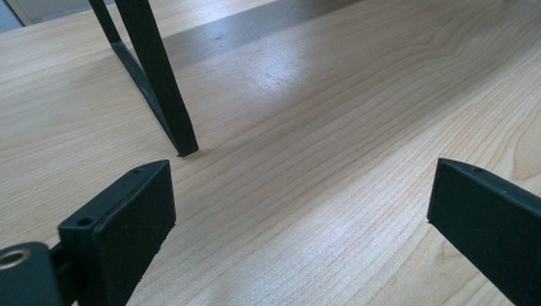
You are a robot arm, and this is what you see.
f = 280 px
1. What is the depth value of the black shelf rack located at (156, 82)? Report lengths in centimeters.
Approx. 11 cm
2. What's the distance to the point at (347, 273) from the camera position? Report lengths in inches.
Approx. 4 in
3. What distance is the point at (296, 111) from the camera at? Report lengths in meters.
Approx. 0.16 m
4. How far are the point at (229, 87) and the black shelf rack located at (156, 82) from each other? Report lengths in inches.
Approx. 3 in
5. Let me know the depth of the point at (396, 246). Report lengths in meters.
Approx. 0.10 m
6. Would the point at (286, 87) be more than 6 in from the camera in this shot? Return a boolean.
True
